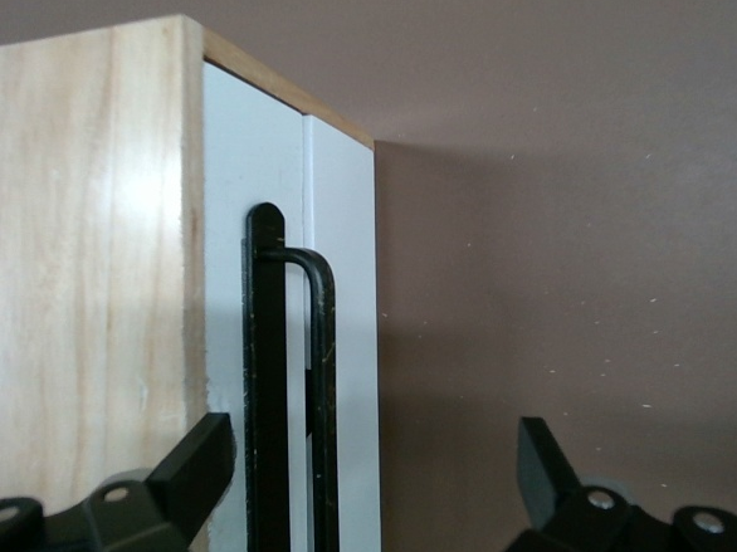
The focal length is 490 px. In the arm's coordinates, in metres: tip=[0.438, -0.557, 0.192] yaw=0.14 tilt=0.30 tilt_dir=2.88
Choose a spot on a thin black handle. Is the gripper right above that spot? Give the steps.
Thin black handle: at (267, 252)
Going straight down, the gripper lands at: (468, 351)
Offset right in the image ~ -0.060 m
Offset up in the image ~ 0.068 m
Image right, in the arm's axes = (cos(yaw), sin(yaw)) = (cos(0.14), sin(0.14)) = (0.990, 0.140)
Image up, in the arm's axes = (-sin(yaw), cos(yaw)) = (-0.140, 0.990)
Move = offset right * image right + offset up * image up = -0.060 * (0.990, 0.140) + 0.068 * (-0.140, 0.990) = (-0.069, 0.059) m
Target = tip + move = (0.438, -0.557) + (-0.069, 0.059) = (0.369, -0.498) m
Length of the move = sqrt((-0.069)**2 + 0.059**2) = 0.091 m
Lined up (within 0.02 m)? 0.091 >= 0.02, so no
